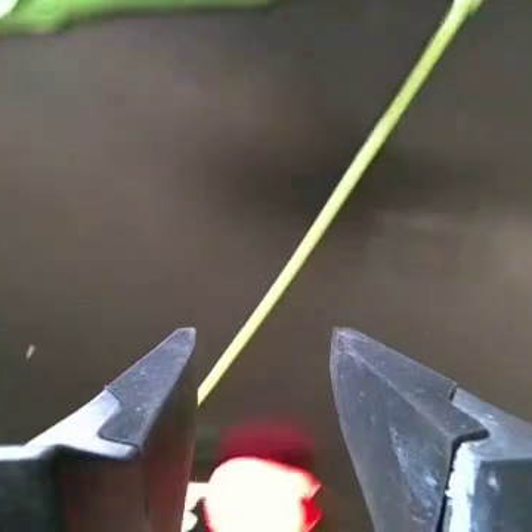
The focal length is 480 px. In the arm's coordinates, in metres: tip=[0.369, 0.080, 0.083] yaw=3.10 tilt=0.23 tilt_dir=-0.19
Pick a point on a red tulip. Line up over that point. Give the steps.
Red tulip: pixel (257, 494)
Spot straight below the gripper: (307, 246)
Offset right in the picture ≈ -0.013 m
Offset up in the picture ≈ -0.103 m
Picture right, in the arm's axes = (cos(yaw), sin(yaw)) = (cos(3.10), sin(3.10)) = (-0.999, 0.042)
Picture up, in the arm's axes = (-sin(yaw), cos(yaw)) = (-0.042, -0.999)
Move = offset right × picture right + offset up × picture up = -0.013 × (-0.999, 0.042) + (-0.103) × (-0.042, -0.999) = (0.017, 0.102) m
Target = tip + move = (0.369, 0.080) + (0.017, 0.102) = (0.386, 0.182) m
Distance to move = √(0.017² + 0.102²) = 0.103 m
Lined up before moving (within 0.02 m)? 0.103 ≥ 0.02, so no
